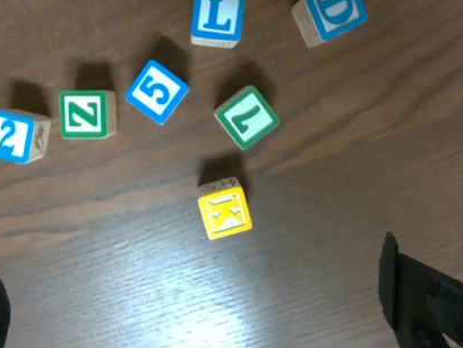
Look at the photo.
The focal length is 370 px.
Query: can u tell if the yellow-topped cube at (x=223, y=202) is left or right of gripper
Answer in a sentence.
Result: To line up with the yellow-topped cube at (x=223, y=202), the gripper must shift right.
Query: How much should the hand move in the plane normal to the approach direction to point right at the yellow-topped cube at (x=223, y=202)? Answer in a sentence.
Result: To line the gripper up with the yellow-topped cube at (x=223, y=202) in its own frame, it should move 2.6 cm to the right and 5.3 cm down.
